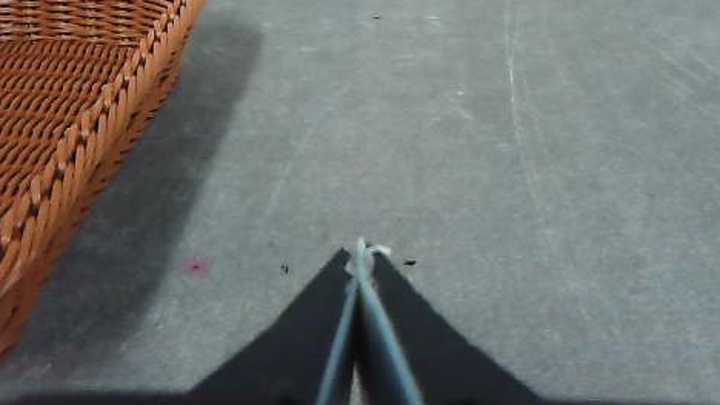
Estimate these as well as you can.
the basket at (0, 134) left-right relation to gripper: left
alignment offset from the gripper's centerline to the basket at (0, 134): 7 inches left and 2 inches down
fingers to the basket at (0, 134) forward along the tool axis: 8 inches
